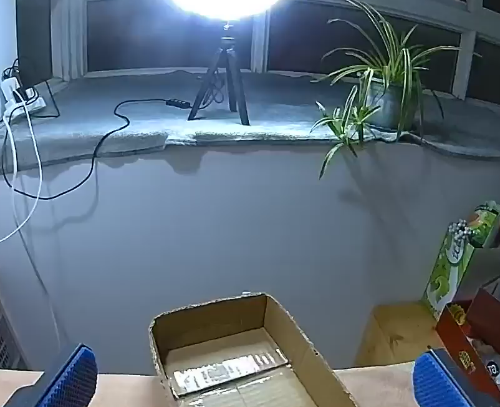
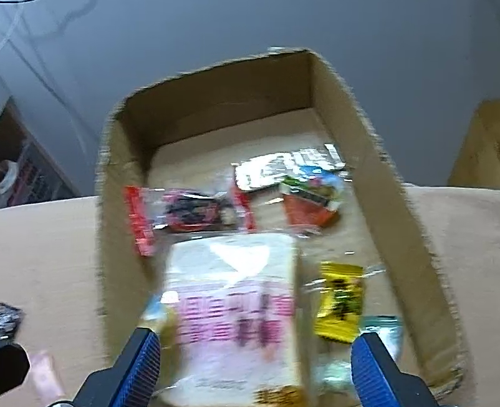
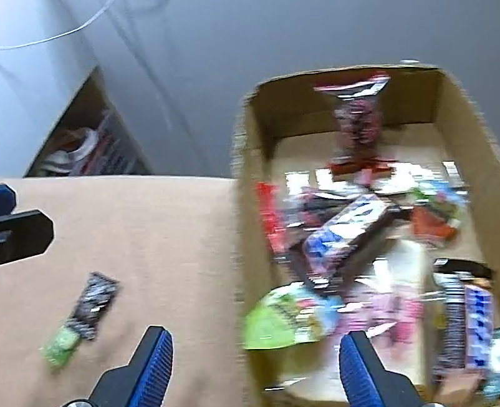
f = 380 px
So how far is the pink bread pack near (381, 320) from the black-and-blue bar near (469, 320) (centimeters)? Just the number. 5.3
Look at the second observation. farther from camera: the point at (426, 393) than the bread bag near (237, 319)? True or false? False.
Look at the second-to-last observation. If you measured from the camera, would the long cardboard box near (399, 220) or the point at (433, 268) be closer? point at (433, 268)
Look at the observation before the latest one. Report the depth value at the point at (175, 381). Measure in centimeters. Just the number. 18.2
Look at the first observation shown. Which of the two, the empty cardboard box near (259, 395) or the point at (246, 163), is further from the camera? point at (246, 163)
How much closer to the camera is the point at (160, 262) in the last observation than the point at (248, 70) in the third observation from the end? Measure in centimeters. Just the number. 111.4
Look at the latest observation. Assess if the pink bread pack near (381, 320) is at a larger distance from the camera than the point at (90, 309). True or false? False.
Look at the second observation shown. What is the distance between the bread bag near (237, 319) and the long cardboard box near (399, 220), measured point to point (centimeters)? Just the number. 10.6
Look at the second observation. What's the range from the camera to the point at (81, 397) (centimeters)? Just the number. 7.6
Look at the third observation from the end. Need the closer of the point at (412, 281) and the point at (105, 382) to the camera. point at (105, 382)
